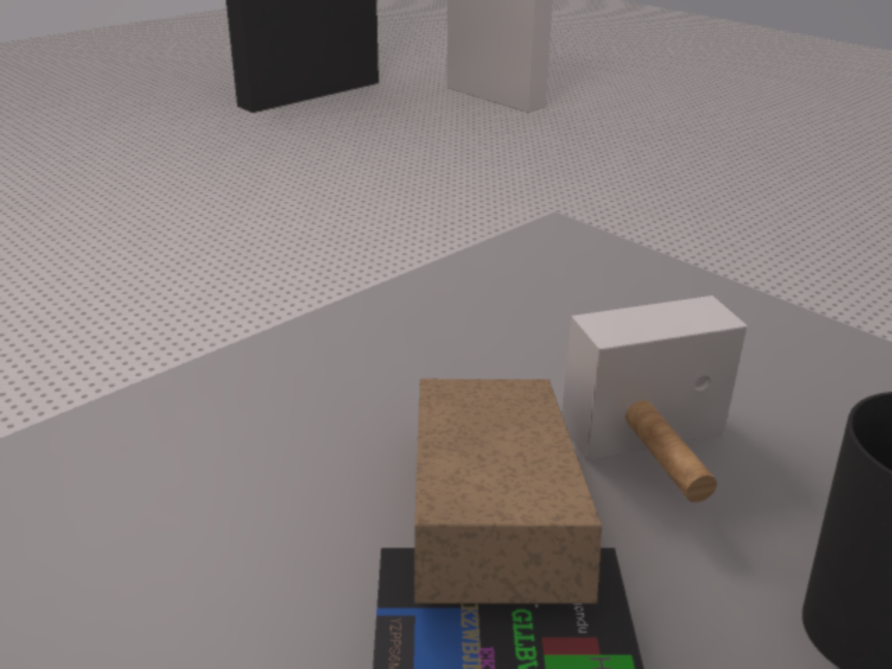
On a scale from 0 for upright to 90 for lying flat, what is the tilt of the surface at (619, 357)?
roughly 0 degrees
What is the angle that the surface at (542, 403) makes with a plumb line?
roughly 76 degrees
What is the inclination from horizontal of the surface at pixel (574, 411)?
roughly 90 degrees
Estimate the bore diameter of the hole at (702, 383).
roughly 9 millimeters
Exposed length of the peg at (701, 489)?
roughly 61 millimeters
